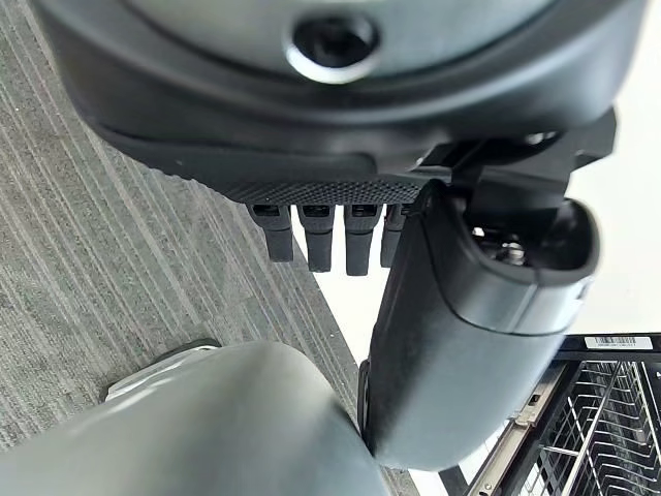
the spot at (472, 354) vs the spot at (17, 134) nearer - The spot at (472, 354)
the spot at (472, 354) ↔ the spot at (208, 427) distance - 6 centimetres
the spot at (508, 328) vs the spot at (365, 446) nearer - The spot at (508, 328)
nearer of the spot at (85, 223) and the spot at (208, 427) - The spot at (208, 427)
